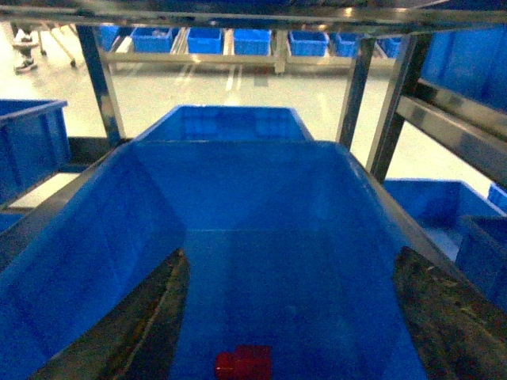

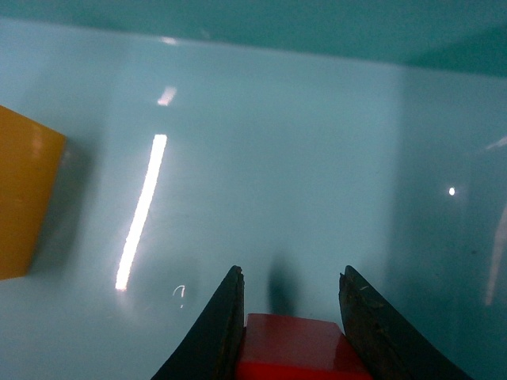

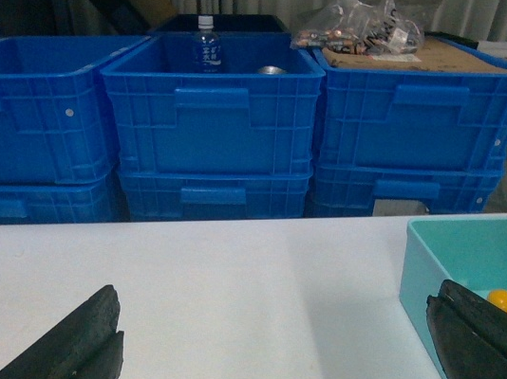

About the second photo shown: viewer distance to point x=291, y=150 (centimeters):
14
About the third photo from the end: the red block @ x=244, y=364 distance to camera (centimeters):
31
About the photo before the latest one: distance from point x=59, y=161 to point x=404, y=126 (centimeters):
15
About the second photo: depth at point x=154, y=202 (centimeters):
14
